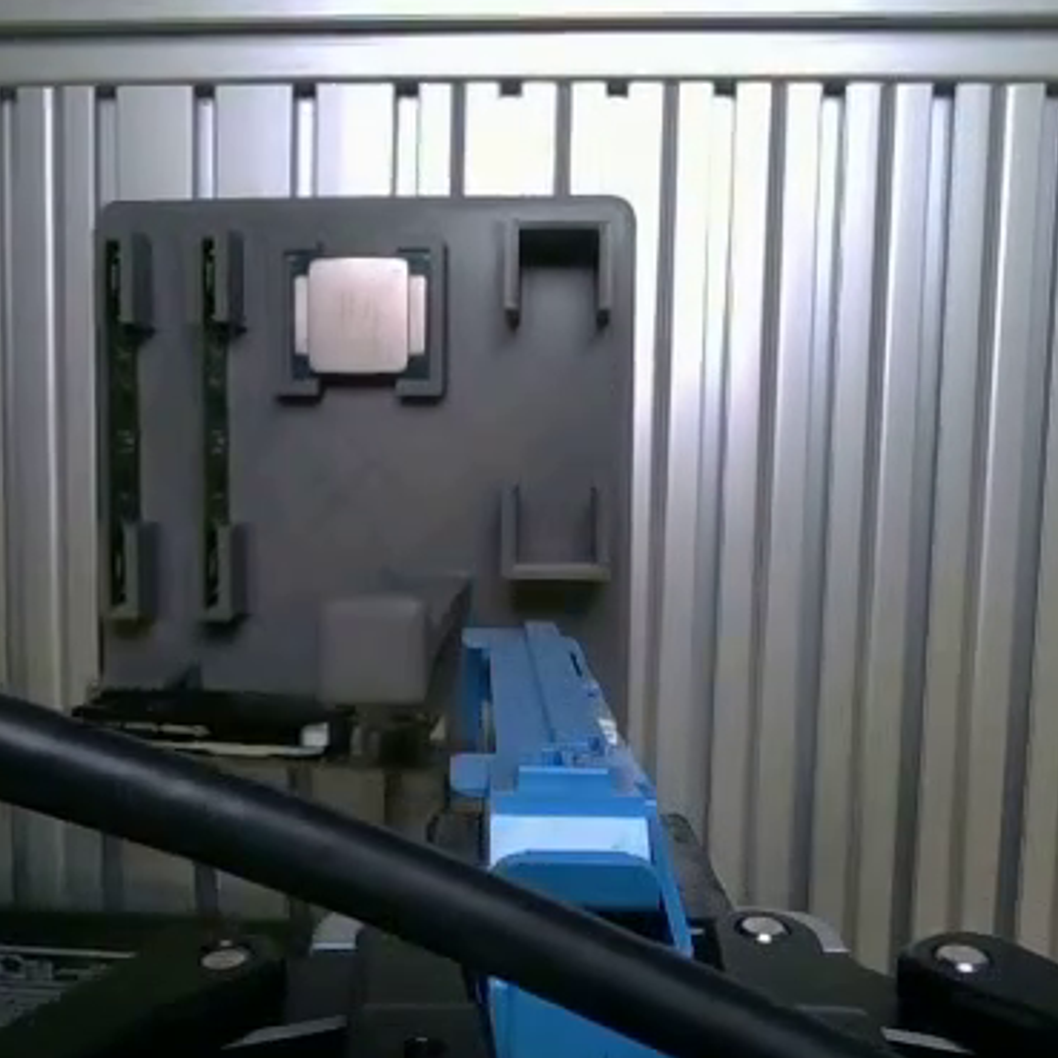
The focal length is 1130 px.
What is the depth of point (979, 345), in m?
0.42
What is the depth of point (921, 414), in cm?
42.8
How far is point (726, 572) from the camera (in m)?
0.43
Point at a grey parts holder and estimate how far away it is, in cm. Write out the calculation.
Pixel: (362, 394)
Opposite edges: (104, 451), (629, 451)
Apparent size = 629 − 104 = 525 px
Actual size ≈ 20.0 cm
Depth = focal length × actual size / apparent size = 1130 × 20.0 / 525 = 43.0 cm
